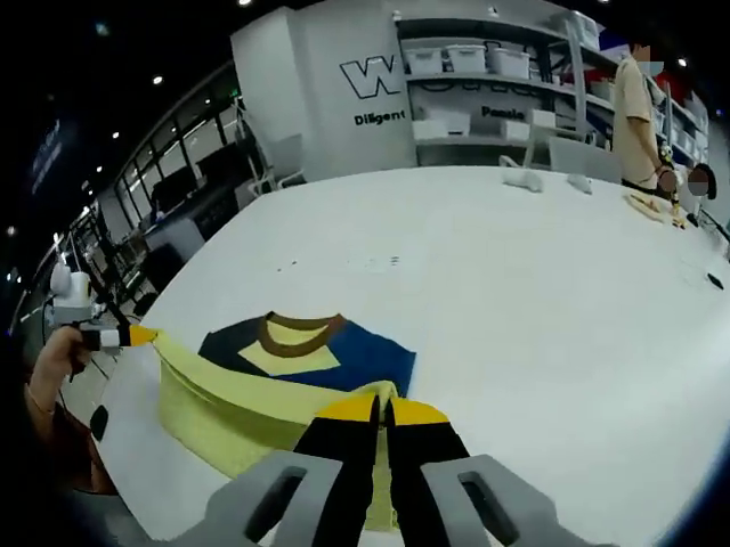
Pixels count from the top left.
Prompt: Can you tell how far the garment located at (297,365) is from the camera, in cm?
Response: 28

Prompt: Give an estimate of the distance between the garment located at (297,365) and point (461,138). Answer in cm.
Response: 190

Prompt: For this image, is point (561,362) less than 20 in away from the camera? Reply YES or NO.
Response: YES

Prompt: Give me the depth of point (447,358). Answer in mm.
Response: 255

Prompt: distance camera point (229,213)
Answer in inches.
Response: 77

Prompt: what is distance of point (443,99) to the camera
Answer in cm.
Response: 177

